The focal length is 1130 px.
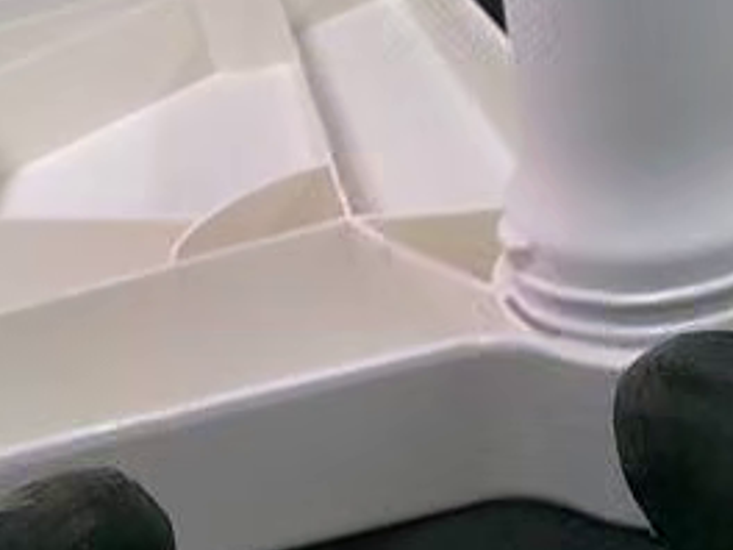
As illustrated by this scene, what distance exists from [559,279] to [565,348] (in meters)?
0.01

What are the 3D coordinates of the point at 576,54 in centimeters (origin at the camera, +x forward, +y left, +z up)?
(15.6, -2.8, 2.9)

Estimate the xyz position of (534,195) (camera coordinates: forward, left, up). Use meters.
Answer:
(0.167, -0.024, 0.011)

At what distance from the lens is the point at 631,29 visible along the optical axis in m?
0.15

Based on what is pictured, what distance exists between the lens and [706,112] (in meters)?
0.16

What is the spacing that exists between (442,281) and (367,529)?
0.04 meters

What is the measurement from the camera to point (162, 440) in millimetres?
173

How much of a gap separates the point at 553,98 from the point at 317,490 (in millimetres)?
71

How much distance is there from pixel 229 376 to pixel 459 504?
0.144 ft

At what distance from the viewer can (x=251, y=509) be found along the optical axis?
18.1cm

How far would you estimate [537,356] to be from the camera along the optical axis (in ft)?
0.55

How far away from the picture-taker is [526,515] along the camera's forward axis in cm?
18.4

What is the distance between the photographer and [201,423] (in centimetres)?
17.4

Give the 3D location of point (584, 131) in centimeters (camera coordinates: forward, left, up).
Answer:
(15.9, -3.0, 1.9)

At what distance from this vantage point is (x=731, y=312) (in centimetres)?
16.0

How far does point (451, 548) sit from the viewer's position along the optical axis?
180mm
